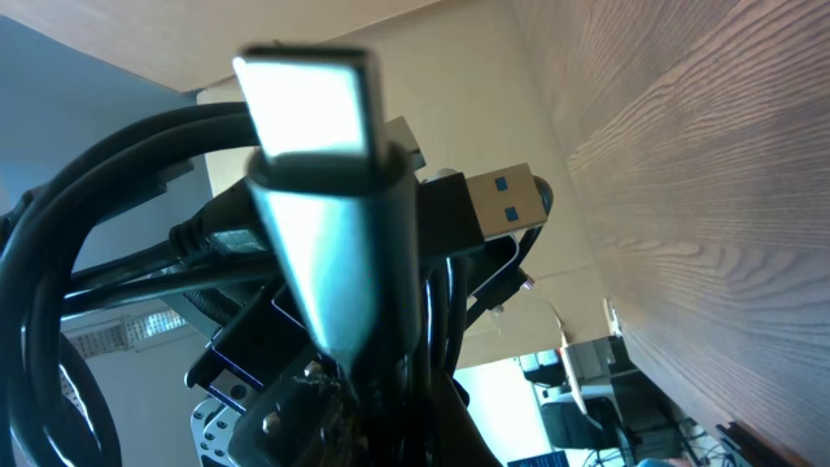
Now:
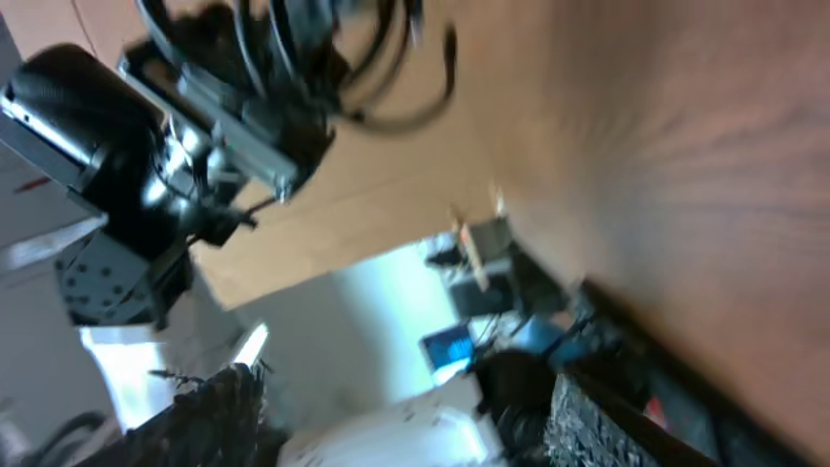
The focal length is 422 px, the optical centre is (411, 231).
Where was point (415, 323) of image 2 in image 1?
[503, 448]
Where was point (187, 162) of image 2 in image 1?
hidden
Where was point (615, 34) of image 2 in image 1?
[767, 173]
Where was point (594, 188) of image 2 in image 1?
[743, 321]
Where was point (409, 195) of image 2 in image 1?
[516, 305]
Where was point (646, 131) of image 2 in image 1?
[814, 270]
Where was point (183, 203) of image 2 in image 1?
hidden
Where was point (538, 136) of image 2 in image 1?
[668, 260]
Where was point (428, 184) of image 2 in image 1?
[536, 297]
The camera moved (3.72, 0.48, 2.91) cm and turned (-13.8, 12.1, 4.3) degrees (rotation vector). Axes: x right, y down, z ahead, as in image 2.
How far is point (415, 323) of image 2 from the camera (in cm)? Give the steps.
Same point in image 1: (503, 448)
Lens distortion: small
Corrected for the turn = (503, 448) rotated by (13.8, -12.1, -4.3) degrees = (419, 325)
Shift in x = 419 − 415 = 4 px, too small to triangulate
Estimated depth ≈ 413.9 cm
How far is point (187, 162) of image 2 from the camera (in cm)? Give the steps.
Same point in image 1: hidden, so can't triangulate
Estimated depth ≈ 23.1 cm
